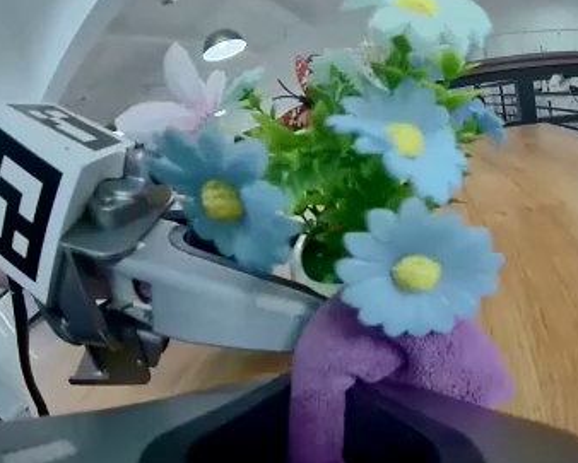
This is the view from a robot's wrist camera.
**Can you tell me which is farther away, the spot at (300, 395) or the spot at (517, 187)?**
spot at (517, 187)

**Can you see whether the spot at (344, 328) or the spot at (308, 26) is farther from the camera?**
spot at (308, 26)

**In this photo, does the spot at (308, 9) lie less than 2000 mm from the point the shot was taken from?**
No.

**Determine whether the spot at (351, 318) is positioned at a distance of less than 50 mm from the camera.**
No.

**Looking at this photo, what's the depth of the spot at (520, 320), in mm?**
124

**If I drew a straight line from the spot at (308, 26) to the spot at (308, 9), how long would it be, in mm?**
343

